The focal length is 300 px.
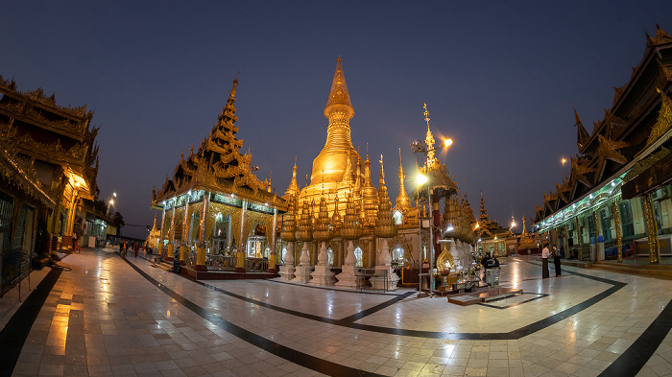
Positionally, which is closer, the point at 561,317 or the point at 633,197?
the point at 561,317

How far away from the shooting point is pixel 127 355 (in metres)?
3.64

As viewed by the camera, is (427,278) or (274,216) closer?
(427,278)

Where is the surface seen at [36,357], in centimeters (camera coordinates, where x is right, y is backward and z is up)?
(-323, -322, -182)

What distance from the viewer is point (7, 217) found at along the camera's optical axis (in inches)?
281

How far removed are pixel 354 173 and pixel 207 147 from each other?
45.6ft

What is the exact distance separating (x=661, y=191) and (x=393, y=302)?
14170 mm

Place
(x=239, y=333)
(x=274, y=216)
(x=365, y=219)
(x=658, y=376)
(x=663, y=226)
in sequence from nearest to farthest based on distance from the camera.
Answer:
(x=658, y=376) < (x=239, y=333) < (x=663, y=226) < (x=365, y=219) < (x=274, y=216)

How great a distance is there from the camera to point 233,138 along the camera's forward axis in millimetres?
23375

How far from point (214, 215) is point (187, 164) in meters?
4.27

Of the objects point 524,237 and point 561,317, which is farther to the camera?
point 524,237

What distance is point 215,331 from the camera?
16.4 ft

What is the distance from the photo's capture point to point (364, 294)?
1016 cm

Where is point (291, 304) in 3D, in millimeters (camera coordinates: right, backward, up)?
(-1187, -7953, -3088)

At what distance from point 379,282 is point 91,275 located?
10.4 meters

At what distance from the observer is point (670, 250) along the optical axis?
493 inches

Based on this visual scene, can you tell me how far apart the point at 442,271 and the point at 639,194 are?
8402 mm

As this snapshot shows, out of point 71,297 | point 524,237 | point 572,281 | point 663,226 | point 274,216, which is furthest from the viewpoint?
point 524,237

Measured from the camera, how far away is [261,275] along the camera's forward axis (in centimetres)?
1639

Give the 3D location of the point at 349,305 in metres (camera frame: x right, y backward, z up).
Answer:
(0.37, -7.94, -3.11)

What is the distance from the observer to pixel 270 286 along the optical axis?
487 inches

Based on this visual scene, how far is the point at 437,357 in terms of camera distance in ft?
12.7

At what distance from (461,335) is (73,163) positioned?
711 inches
